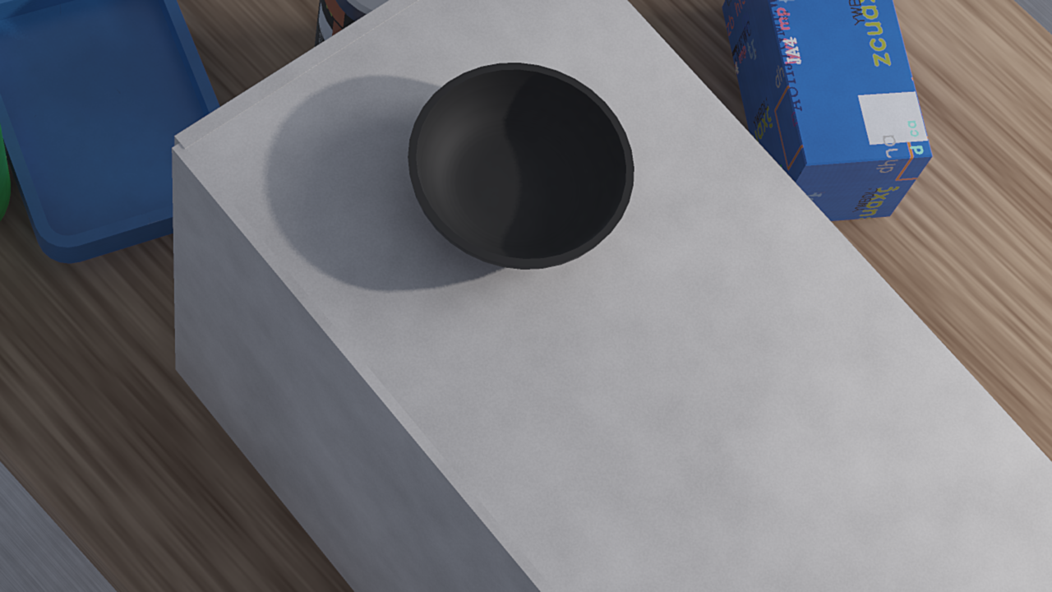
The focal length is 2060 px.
**How wide must the gripper open to fit around the bowl?
[A] 6.2 in [B] 0.9 in [C] 3.2 in [D] 1.7 in**
[C]

**Give an estimate of the distance between the bowl at (520, 165) and the box at (831, 99).
[A] 10.5 in [B] 21.3 in [C] 2.5 in [D] 5.2 in**
[A]

**Which has the larger depth value, the bowl or the box at (831, 99)?
[A] the box [B] the bowl**
[A]

